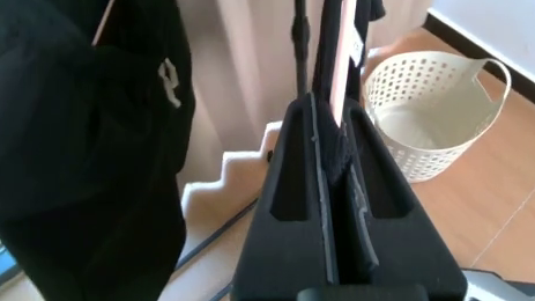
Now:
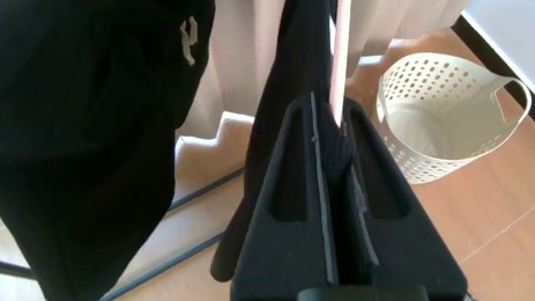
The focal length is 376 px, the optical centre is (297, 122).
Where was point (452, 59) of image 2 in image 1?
[428, 54]
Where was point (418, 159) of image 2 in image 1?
[418, 154]
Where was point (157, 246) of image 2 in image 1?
[184, 297]
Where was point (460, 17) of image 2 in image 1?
[428, 15]
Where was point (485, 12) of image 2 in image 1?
[449, 4]
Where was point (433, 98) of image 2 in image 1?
[420, 96]
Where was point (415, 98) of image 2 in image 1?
[403, 99]
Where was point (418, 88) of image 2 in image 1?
[404, 89]
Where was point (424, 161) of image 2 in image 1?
[424, 155]
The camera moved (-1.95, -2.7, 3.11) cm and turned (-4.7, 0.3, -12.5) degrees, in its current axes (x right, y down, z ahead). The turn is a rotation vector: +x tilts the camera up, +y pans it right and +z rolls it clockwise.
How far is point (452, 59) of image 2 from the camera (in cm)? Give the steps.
Match in image 1: (428, 54)
Lens distortion: small
Without the rotation = (428, 54) rotated by (4.7, -0.3, 12.5) degrees = (443, 52)
Parallax in x = 443 - 452 = -9 px, too small to triangulate
Estimated depth ≈ 120.8 cm
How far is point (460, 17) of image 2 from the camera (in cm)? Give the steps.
Match in image 1: (428, 15)
Lens distortion: small
Without the rotation = (428, 15) rotated by (4.7, -0.3, 12.5) degrees = (453, 13)
Parallax in x = 453 - 460 = -7 px, too small to triangulate
Estimated depth ≈ 161.9 cm
